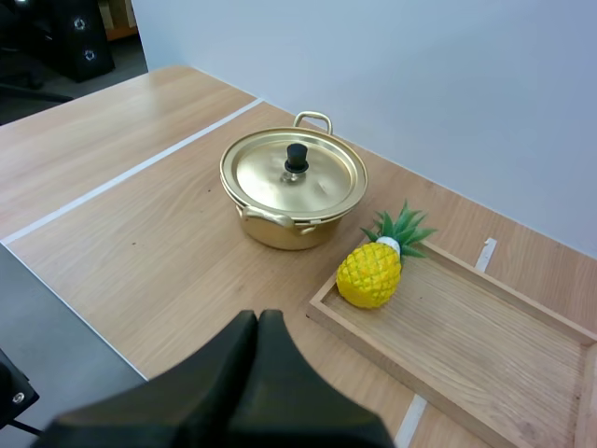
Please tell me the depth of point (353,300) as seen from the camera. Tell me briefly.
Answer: Close to 359 mm.
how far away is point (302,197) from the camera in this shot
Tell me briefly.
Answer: 387 mm, roughly.
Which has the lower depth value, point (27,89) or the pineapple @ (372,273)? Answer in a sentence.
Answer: The nearer one is the pineapple @ (372,273).
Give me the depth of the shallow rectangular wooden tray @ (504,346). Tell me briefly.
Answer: Looks like 362 mm.
